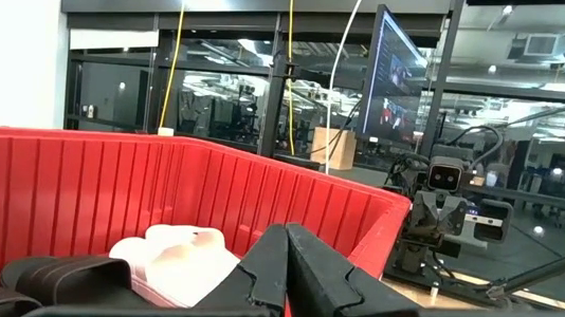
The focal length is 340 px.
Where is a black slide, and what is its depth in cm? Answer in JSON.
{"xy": [80, 280], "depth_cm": 37.6}
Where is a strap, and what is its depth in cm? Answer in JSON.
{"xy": [40, 280], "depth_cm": 37.2}
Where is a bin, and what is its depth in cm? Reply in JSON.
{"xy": [23, 191], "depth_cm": 42.8}
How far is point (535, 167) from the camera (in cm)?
314.1
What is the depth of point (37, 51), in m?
4.71
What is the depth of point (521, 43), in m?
3.10
